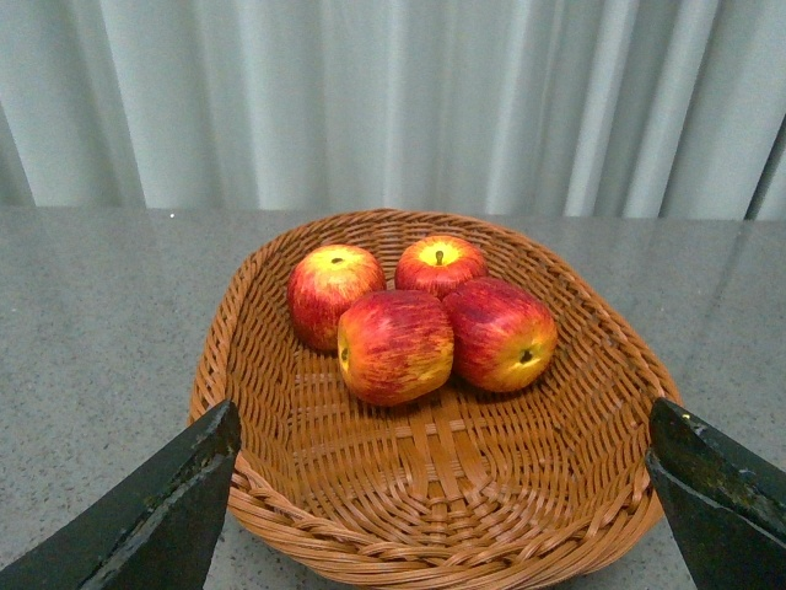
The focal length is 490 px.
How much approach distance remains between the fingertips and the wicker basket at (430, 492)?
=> 9.0 cm
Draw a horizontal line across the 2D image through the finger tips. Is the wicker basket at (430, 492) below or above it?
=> below
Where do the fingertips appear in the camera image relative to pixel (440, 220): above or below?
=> below
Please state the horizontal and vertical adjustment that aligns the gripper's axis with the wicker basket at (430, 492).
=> 1.1 cm to the right, 13.9 cm down
